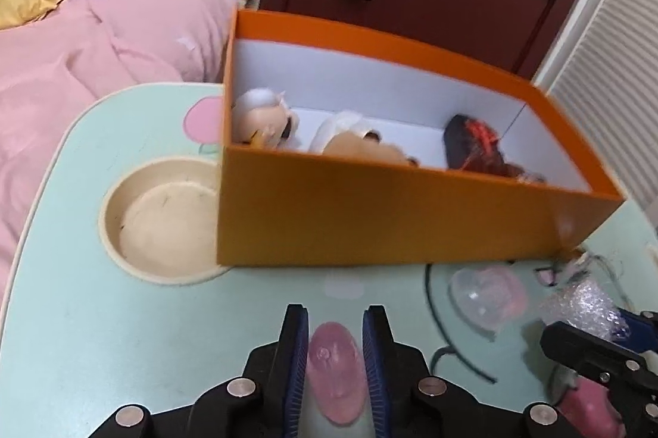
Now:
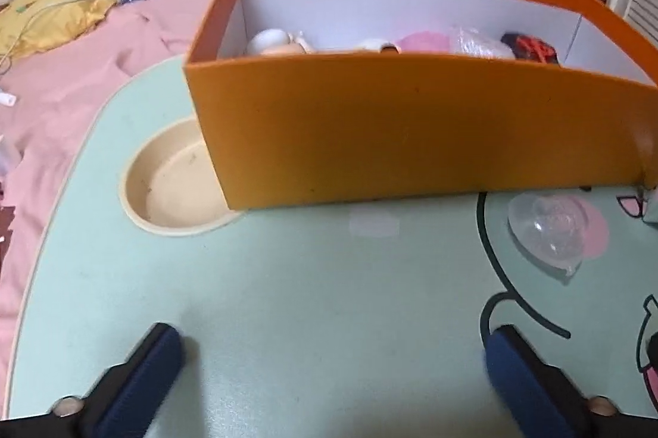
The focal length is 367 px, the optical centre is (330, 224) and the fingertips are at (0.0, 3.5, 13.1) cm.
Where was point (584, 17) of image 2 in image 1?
[527, 105]
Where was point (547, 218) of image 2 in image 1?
[481, 289]
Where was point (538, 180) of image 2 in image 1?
[474, 255]
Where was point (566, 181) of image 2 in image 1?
[496, 256]
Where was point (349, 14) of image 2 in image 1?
[326, 79]
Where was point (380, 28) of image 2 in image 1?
[350, 96]
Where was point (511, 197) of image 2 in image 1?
[452, 269]
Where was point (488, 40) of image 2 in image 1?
[440, 119]
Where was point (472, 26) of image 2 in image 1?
[427, 103]
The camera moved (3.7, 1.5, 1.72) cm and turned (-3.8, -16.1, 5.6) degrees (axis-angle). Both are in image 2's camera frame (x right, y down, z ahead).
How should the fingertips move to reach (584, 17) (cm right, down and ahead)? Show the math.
Same point in image 1: (527, 105)
Lens distortion: too large to triangulate
Estimated depth: about 18.4 cm
Right of the camera: about 18.2 cm
Down from the camera: about -14.9 cm
From the fingertips = (right, down, depth) - fingertips = (18.2, -14.9, 18.4) - (0.0, 3.5, 13.1) = (18.2, -18.4, 5.3) cm
If I closed now, would that point be between the fingertips? no
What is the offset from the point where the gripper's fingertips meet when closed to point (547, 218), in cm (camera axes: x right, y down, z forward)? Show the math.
Same point in image 1: (481, 289)
Lens distortion: too large to triangulate
Estimated depth: about 14.3 cm
Right of the camera: about 9.7 cm
Down from the camera: about -0.3 cm
From the fingertips = (right, down, depth) - fingertips = (9.7, -0.3, 14.3) - (0.0, 3.5, 13.1) = (9.7, -3.8, 1.2) cm
If I closed now, would that point be between the fingertips? no
